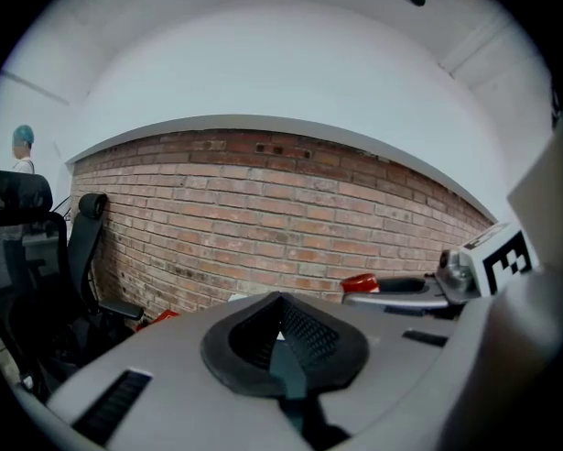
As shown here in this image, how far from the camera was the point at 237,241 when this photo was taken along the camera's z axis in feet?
1.777

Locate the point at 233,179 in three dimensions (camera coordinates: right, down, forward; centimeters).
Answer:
(-19.5, -19.0, 53.2)

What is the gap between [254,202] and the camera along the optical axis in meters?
0.536

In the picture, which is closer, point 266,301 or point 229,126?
point 266,301

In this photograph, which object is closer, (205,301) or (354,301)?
(354,301)

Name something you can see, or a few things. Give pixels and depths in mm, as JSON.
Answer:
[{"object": "brick wall", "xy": [259, 219], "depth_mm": 539}, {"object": "bottle", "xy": [359, 284], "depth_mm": 138}]

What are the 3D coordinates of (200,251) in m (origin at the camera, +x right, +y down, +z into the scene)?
(-0.353, 0.114, 0.543)

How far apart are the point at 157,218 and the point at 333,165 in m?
0.846

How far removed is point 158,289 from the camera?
0.553m

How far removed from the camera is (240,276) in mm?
548

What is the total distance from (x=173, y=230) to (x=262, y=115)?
23.77 inches

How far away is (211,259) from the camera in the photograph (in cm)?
54.5

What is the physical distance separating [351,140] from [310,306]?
570 millimetres

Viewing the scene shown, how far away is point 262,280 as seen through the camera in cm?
54.9

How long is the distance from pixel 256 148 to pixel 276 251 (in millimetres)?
435

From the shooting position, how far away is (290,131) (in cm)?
46.4

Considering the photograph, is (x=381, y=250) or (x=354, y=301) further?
(x=381, y=250)

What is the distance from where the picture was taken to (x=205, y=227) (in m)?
0.539
